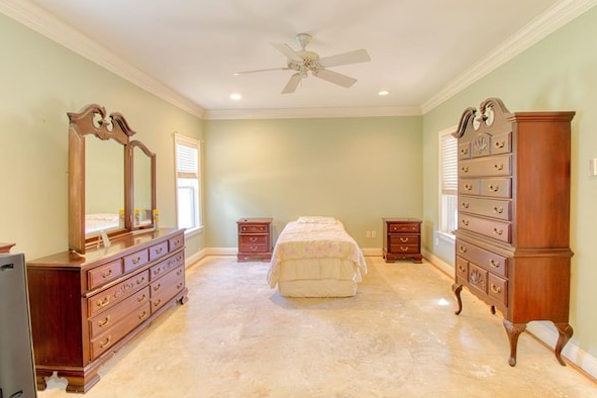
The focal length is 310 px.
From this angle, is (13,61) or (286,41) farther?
(286,41)

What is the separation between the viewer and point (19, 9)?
2.15 meters

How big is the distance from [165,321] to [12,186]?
1.71m

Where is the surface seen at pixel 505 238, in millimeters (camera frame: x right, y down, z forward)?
(1535, 297, 2328)

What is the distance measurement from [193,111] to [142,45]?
2290 millimetres

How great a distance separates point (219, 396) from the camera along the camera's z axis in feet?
6.40

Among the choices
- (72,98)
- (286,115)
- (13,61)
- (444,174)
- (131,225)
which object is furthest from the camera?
(286,115)

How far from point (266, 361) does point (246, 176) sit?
3815 mm

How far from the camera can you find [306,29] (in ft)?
8.66

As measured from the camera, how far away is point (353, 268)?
361 centimetres

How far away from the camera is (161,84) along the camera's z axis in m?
4.01

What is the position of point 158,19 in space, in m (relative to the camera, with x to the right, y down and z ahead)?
(-1.11, -1.41, 2.44)

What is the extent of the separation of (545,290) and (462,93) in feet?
8.85

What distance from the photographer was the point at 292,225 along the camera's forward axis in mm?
4800

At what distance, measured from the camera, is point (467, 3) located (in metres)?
2.31

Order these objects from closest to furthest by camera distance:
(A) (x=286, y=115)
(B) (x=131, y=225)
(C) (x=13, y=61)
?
(C) (x=13, y=61)
(B) (x=131, y=225)
(A) (x=286, y=115)

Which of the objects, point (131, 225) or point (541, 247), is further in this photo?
point (131, 225)

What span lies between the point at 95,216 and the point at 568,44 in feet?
13.1

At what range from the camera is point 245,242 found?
534 cm

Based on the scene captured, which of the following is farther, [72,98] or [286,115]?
[286,115]

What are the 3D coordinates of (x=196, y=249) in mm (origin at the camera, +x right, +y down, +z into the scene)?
(-1762, 864, 5312)

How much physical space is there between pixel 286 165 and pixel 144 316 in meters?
3.60

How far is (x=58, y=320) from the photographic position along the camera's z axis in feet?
6.57
